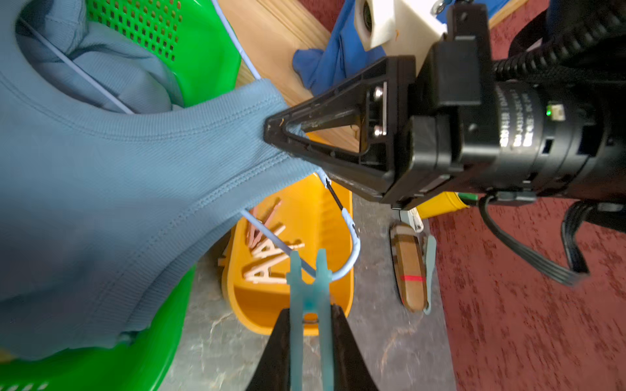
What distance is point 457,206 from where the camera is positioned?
18.94 inches

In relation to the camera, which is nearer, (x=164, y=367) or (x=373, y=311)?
(x=164, y=367)

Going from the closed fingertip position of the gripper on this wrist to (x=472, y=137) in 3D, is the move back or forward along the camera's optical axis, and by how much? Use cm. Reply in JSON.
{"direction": "back", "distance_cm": 2.1}

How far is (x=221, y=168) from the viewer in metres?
0.141

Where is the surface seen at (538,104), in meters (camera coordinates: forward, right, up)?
(0.095, 0.098, 0.036)

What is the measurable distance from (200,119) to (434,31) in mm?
147

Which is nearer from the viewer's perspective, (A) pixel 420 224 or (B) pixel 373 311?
(B) pixel 373 311

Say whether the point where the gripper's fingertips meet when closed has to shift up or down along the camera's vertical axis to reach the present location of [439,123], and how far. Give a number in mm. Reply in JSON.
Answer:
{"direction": "up", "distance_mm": 75}

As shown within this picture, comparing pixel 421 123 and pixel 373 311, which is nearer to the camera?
pixel 421 123

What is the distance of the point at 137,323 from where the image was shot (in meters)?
0.135

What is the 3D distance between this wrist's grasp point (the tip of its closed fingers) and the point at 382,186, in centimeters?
6.5

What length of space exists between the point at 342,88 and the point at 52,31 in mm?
249

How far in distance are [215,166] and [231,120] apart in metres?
0.029

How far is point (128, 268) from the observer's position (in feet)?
0.432

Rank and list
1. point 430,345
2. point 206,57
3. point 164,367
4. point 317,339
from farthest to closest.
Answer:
1. point 430,345
2. point 317,339
3. point 206,57
4. point 164,367

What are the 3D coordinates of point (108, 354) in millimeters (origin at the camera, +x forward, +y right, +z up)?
(135, -124, -92)

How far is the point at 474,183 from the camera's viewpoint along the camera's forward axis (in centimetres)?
10.2

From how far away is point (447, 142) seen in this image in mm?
80

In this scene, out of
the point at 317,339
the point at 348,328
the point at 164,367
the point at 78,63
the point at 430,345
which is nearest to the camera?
the point at 348,328

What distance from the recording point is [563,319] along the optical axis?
393 millimetres

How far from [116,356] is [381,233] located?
1.396 feet

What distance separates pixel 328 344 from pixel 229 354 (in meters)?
0.223

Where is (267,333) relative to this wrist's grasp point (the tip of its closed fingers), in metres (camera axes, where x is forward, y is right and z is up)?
(0.114, -0.041, -0.074)

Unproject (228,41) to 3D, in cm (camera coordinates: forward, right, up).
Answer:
(24.6, -9.2, 16.0)

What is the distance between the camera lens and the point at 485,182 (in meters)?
0.102

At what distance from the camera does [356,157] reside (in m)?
0.111

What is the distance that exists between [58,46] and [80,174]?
0.434ft
